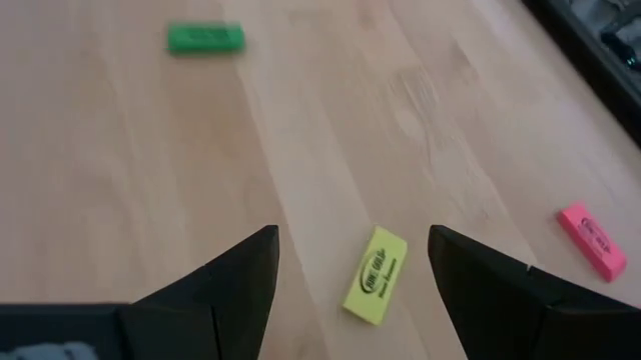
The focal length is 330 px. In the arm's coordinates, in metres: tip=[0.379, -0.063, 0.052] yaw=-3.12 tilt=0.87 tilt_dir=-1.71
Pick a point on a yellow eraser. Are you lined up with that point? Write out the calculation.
Yellow eraser: at (366, 303)
Where the gripper would land if lowered straight down: (319, 275)
Offset right in the picture ≈ 0.023 m
Offset up in the picture ≈ -0.013 m
Picture right, in the arm's axes = (cos(yaw), sin(yaw)) = (cos(-3.12), sin(-3.12)) = (-1.000, -0.022)
Picture up, in the arm's axes = (-sin(yaw), cos(yaw)) = (0.022, -1.000)
Move = offset right × picture right + offset up × picture up = 0.023 × (-1.000, -0.022) + (-0.013) × (0.022, -1.000) = (-0.023, 0.012) m
Target = tip + move = (0.379, -0.063) + (-0.023, 0.012) = (0.356, -0.051) m
Distance to move = √((-0.023)² + 0.012²) = 0.026 m
Lined up (within 0.02 m)? 0.026 ≥ 0.02, so no
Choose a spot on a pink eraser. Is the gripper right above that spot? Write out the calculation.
Pink eraser: at (602, 251)
Where the gripper would land if lowered straight down: (319, 275)
Offset right in the picture ≈ 0.182 m
Offset up in the picture ≈ 0.022 m
Picture right, in the arm's axes = (cos(yaw), sin(yaw)) = (cos(-3.12), sin(-3.12)) = (-1.000, -0.022)
Picture up, in the arm's axes = (-sin(yaw), cos(yaw)) = (0.022, -1.000)
Move = offset right × picture right + offset up × picture up = 0.182 × (-1.000, -0.022) + 0.022 × (0.022, -1.000) = (-0.182, -0.026) m
Target = tip + move = (0.379, -0.063) + (-0.182, -0.026) = (0.197, -0.089) m
Distance to move = √((-0.182)² + (-0.026)²) = 0.184 m
Lined up (within 0.02 m)? 0.184 ≥ 0.02, so no
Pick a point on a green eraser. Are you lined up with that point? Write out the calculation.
Green eraser: at (194, 38)
Where the gripper would land if lowered straight down: (319, 275)
Offset right in the picture ≈ -0.085 m
Offset up in the picture ≈ 0.142 m
Picture right, in the arm's axes = (cos(yaw), sin(yaw)) = (cos(-3.12), sin(-3.12)) = (-1.000, -0.022)
Picture up, in the arm's axes = (-sin(yaw), cos(yaw)) = (0.022, -1.000)
Move = offset right × picture right + offset up × picture up = -0.085 × (-1.000, -0.022) + 0.142 × (0.022, -1.000) = (0.088, -0.140) m
Target = tip + move = (0.379, -0.063) + (0.088, -0.140) = (0.467, -0.203) m
Distance to move = √(0.088² + (-0.140)²) = 0.165 m
Lined up (within 0.02 m)? 0.165 ≥ 0.02, so no
